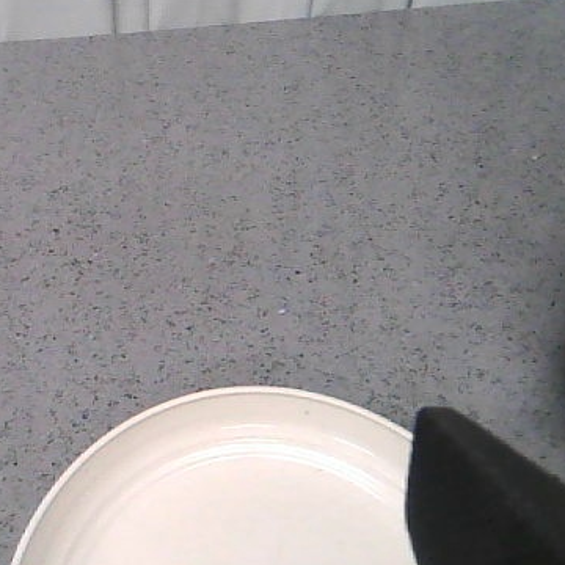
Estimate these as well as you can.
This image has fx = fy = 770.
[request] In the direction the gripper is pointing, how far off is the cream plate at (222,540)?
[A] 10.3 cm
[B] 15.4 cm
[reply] B
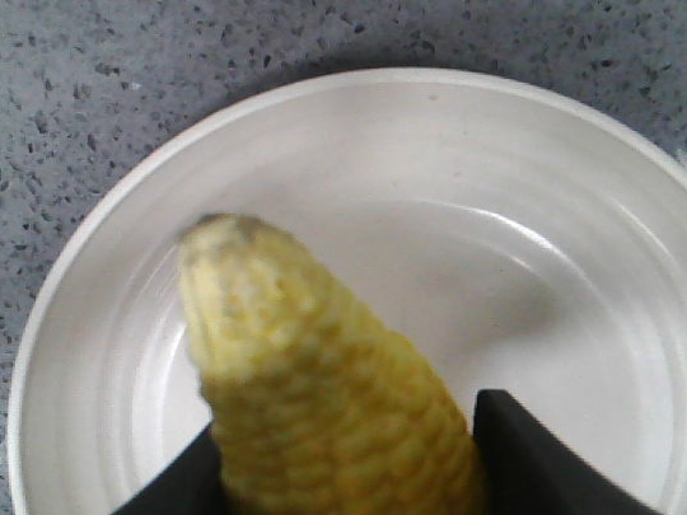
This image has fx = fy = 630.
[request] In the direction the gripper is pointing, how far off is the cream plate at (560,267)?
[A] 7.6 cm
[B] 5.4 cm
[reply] B
